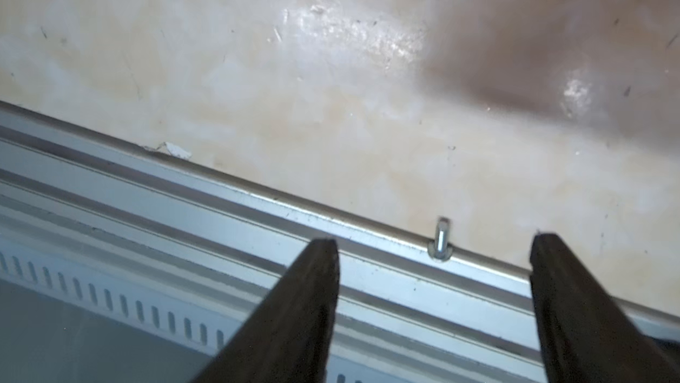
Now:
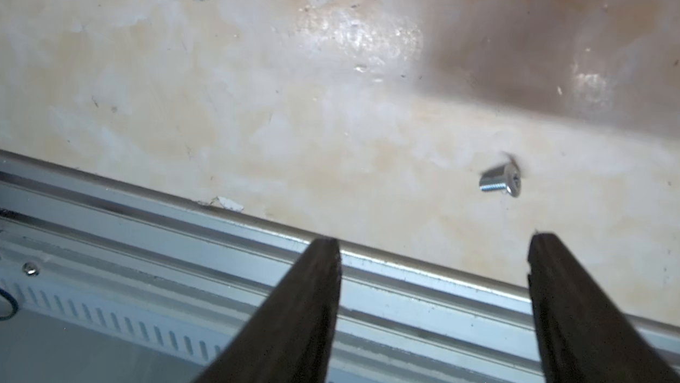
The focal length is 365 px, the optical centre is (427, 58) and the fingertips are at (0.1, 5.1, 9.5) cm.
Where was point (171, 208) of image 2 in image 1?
[117, 153]
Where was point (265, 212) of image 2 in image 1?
[213, 160]
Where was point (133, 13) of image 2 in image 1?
out of view
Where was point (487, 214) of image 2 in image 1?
[435, 170]
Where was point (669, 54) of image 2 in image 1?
[610, 13]
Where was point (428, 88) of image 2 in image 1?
[382, 35]
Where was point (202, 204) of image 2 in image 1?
[148, 150]
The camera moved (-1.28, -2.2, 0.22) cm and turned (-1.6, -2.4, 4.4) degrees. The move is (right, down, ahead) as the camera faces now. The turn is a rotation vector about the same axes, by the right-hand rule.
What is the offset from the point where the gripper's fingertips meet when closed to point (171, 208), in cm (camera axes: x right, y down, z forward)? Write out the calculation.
In image 1: (117, 153)
Lens distortion: small, but non-square pixels can throw off triangulation
Depth ≈ 19.2 cm
Right of the camera ≈ -13.5 cm
Down from the camera ≈ 7.4 cm
From the fingertips = (right, down, depth) - fingertips = (-13.5, 7.4, 19.2) - (0.1, 5.1, 9.5) = (-13.6, 2.3, 9.7) cm
Between the fingers? no
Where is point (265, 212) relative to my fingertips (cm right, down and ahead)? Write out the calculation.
In image 1: (213, 160)
Lens distortion: small, but non-square pixels can throw off triangulation
Depth ≈ 18.3 cm
Right of the camera ≈ -8.2 cm
Down from the camera ≈ 7.2 cm
From the fingertips = (right, down, depth) - fingertips = (-8.2, 7.2, 18.3) - (0.1, 5.1, 9.5) = (-8.3, 2.1, 8.8) cm
Between the fingers? no
